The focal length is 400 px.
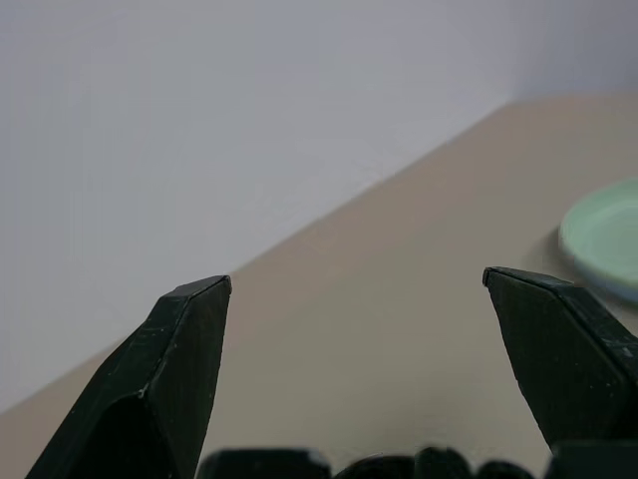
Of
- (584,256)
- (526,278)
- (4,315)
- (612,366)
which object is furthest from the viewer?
(4,315)

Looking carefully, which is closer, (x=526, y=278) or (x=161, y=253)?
(x=526, y=278)

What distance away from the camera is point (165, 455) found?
61 millimetres

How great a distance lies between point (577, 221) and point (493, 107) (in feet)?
1.558

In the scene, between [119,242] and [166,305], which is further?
[119,242]

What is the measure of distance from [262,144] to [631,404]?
1.791ft

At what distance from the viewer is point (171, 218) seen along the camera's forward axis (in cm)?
53.1

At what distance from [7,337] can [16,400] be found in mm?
93

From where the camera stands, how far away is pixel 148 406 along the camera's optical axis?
0.058 meters

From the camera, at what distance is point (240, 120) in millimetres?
541

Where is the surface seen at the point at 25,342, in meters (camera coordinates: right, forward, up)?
(-0.375, 0.496, -0.130)

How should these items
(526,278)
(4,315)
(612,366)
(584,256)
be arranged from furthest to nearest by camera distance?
(4,315), (584,256), (526,278), (612,366)

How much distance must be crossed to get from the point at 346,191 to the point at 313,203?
62 mm

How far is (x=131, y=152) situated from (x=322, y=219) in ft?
0.963

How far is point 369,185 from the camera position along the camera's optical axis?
666mm

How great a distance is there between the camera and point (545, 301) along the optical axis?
7.8 centimetres

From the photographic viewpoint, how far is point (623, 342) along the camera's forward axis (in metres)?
0.063

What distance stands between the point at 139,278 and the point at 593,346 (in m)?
0.552

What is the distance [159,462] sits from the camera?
2.42 inches

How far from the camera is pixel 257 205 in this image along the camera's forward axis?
1.908 ft

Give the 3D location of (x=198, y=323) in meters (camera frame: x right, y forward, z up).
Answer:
(-0.024, 0.077, -0.016)

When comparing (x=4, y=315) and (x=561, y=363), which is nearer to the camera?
(x=561, y=363)

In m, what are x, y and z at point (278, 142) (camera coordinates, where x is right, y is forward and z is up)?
(-0.059, 0.574, 0.145)
